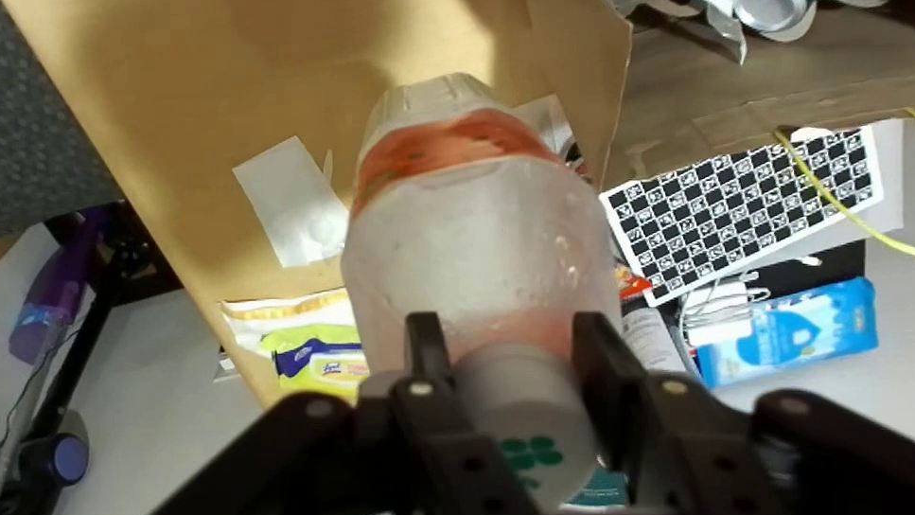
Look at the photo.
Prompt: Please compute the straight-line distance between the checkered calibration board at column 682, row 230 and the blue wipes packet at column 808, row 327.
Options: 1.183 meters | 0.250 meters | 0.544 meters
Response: 0.250 meters

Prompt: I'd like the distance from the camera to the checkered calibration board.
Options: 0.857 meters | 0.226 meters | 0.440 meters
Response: 0.857 meters

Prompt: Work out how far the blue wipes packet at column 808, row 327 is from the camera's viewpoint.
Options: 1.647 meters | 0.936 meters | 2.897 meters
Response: 0.936 meters

